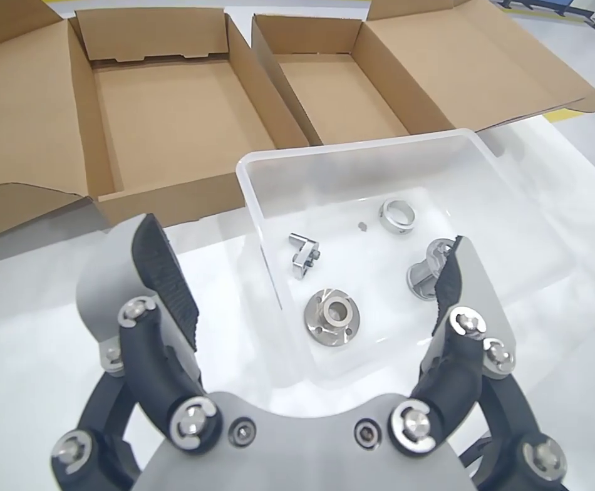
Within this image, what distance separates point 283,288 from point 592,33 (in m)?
4.78

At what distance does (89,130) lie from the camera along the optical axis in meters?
0.30

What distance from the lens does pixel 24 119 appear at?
279 mm

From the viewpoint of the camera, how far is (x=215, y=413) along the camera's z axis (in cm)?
6.3

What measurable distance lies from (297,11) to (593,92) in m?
1.73

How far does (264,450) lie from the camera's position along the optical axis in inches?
2.39

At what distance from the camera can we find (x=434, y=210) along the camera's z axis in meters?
0.41

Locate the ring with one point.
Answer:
[397,214]

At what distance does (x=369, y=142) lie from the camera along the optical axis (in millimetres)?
323

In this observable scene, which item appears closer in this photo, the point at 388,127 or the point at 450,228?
the point at 450,228

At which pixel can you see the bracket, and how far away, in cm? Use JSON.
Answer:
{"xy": [300, 257], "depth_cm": 31.9}

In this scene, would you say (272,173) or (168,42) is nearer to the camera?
(272,173)

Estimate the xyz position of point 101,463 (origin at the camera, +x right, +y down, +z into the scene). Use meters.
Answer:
(-0.046, 0.051, 0.068)

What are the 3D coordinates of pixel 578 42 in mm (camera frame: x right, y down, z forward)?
(2714, -1944, 2553)

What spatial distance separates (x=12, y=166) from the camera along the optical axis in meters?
0.26

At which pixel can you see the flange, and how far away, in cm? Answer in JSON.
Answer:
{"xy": [334, 317], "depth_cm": 30.4}

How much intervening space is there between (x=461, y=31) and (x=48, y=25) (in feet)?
2.15

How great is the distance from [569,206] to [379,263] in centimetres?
39.3

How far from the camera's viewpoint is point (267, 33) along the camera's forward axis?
47.3 centimetres

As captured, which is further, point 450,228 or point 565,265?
point 450,228
